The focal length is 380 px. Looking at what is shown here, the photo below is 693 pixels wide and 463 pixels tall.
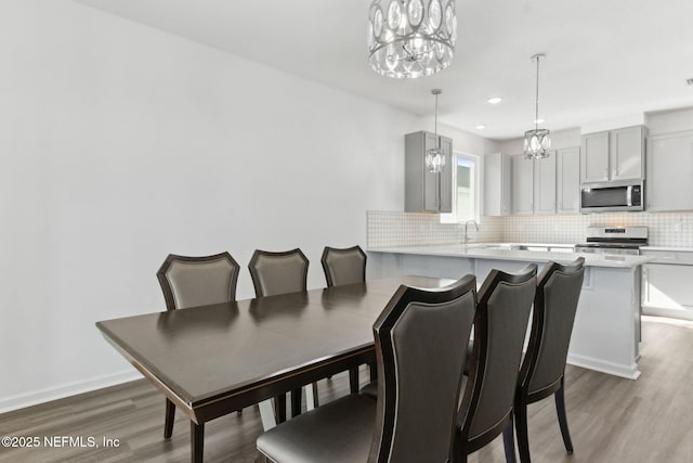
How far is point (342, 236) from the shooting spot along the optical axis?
4195 mm

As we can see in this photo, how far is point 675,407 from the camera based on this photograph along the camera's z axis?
237 cm

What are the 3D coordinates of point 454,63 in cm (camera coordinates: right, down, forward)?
(96, -150, 341)

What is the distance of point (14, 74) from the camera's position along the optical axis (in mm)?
2352

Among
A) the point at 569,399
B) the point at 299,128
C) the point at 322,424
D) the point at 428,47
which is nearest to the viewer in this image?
the point at 322,424

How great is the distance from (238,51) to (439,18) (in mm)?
2220

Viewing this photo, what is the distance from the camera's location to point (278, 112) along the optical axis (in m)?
3.64

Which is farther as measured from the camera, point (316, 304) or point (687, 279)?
point (687, 279)

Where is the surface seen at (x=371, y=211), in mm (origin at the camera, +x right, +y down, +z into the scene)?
(303, -232, 4539)

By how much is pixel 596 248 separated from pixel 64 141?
5878 mm

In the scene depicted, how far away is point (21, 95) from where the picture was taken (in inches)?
93.3

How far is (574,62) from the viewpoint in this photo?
338 centimetres

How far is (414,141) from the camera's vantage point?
4812 mm

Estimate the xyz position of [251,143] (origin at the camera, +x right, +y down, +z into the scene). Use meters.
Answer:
(-0.85, -0.79, 3.43)

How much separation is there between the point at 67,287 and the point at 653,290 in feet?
19.8

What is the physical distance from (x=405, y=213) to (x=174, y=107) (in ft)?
9.89

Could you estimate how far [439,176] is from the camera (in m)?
4.94

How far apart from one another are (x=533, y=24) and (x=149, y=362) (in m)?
3.17

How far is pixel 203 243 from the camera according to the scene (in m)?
3.12

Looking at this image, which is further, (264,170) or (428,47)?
(264,170)

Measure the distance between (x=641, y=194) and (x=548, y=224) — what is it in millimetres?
1547

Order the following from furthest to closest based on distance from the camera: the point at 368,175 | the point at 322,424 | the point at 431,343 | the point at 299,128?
the point at 368,175, the point at 299,128, the point at 322,424, the point at 431,343

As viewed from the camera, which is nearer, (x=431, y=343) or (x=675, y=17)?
(x=431, y=343)
